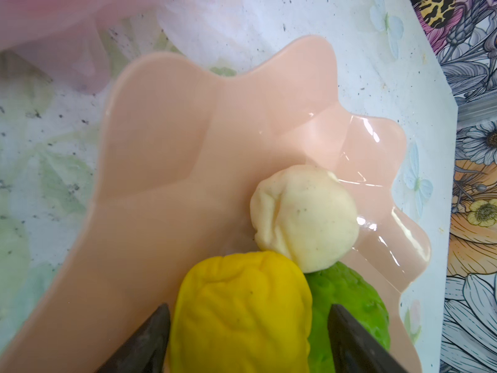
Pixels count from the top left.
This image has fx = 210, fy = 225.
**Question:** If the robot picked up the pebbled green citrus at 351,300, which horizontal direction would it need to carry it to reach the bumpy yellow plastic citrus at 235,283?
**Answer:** Left

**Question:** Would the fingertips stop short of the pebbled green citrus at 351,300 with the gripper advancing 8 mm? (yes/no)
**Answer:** Yes

